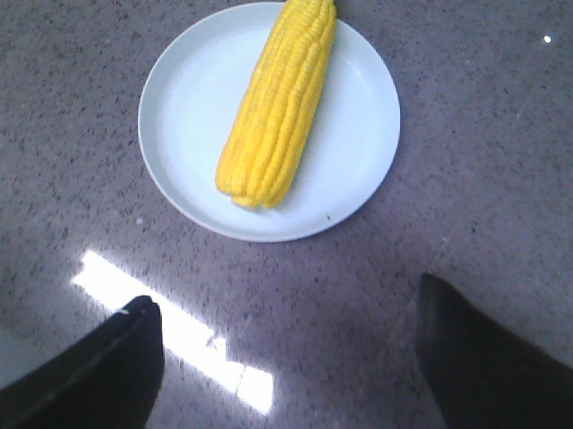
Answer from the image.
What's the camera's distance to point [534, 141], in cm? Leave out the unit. 33.0
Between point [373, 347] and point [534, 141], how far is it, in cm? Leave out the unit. 19.3
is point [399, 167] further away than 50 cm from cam No
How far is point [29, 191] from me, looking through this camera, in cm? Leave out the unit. 32.2
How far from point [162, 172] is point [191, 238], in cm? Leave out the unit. 5.0
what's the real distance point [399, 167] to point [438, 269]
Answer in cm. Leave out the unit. 7.8
